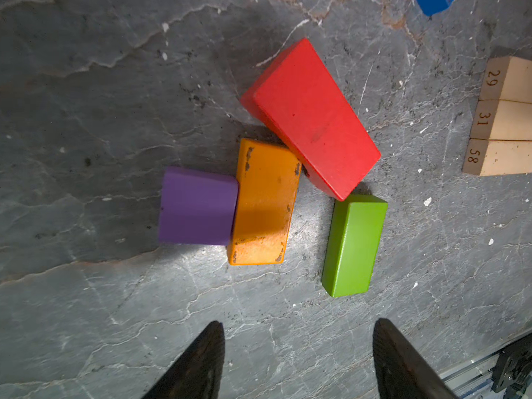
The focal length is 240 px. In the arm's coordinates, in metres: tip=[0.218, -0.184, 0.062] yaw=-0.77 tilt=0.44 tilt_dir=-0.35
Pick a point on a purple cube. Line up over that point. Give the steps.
Purple cube: at (196, 206)
Going straight down, the gripper lands at: (260, 264)
Gap right in the picture: about -0.031 m
Gap up in the picture: about 0.044 m
Picture right, in the arm's axes = (cos(yaw), sin(yaw)) = (cos(-0.77), sin(-0.77)) = (0.718, -0.696)
Picture up, in the arm's axes = (-sin(yaw), cos(yaw)) = (0.696, 0.718)
Move = gap right * picture right + gap up * picture up = -0.031 * (0.718, -0.696) + 0.044 * (0.696, 0.718) = (0.008, 0.053) m
Target = tip + move = (0.218, -0.184) + (0.008, 0.053) = (0.226, -0.131) m
Distance to move = sqrt(0.008^2 + 0.053^2) = 0.054 m
Lined up before the move (within 0.02 m)? 0.054 >= 0.02, so no
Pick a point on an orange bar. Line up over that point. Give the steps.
Orange bar: at (265, 201)
Going straight down, the gripper lands at: (260, 264)
Gap right in the picture: about 0.000 m
Gap up in the picture: about 0.042 m
Picture right, in the arm's axes = (cos(yaw), sin(yaw)) = (cos(-0.77), sin(-0.77)) = (0.718, -0.696)
Picture up, in the arm's axes = (-sin(yaw), cos(yaw)) = (0.696, 0.718)
Move = gap right * picture right + gap up * picture up = 0.000 * (0.718, -0.696) + 0.042 * (0.696, 0.718) = (0.029, 0.030) m
Target = tip + move = (0.218, -0.184) + (0.029, 0.030) = (0.247, -0.154) m
Distance to move = sqrt(0.029^2 + 0.030^2) = 0.042 m
Lined up before the move (within 0.02 m)? 0.042 >= 0.02, so no
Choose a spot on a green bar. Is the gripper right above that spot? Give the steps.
Green bar: at (354, 244)
Going straight down, the gripper lands at: (260, 264)
Gap right in the picture: about 0.055 m
Gap up in the picture: about 0.008 m
Picture right, in the arm's axes = (cos(yaw), sin(yaw)) = (cos(-0.77), sin(-0.77)) = (0.718, -0.696)
Picture up, in the arm's axes = (-sin(yaw), cos(yaw)) = (0.696, 0.718)
Move = gap right * picture right + gap up * picture up = 0.055 * (0.718, -0.696) + 0.008 * (0.696, 0.718) = (0.045, -0.033) m
Target = tip + move = (0.218, -0.184) + (0.045, -0.033) = (0.263, -0.217) m
Distance to move = sqrt(0.045^2 + (-0.033)^2) = 0.056 m
Lined up (within 0.02 m)? 0.056 >= 0.02, so no
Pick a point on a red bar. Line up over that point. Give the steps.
Red bar: at (310, 118)
Going straight down, the gripper lands at: (260, 264)
Gap right in the picture: about 0.015 m
Gap up in the picture: about 0.078 m
Picture right, in the arm's axes = (cos(yaw), sin(yaw)) = (cos(-0.77), sin(-0.77)) = (0.718, -0.696)
Picture up, in the arm's axes = (-sin(yaw), cos(yaw)) = (0.696, 0.718)
Move = gap right * picture right + gap up * picture up = 0.015 * (0.718, -0.696) + 0.078 * (0.696, 0.718) = (0.065, 0.046) m
Target = tip + move = (0.218, -0.184) + (0.065, 0.046) = (0.283, -0.138) m
Distance to move = sqrt(0.065^2 + 0.046^2) = 0.080 m
Lined up before the move (within 0.02 m)? 0.080 >= 0.02, so no
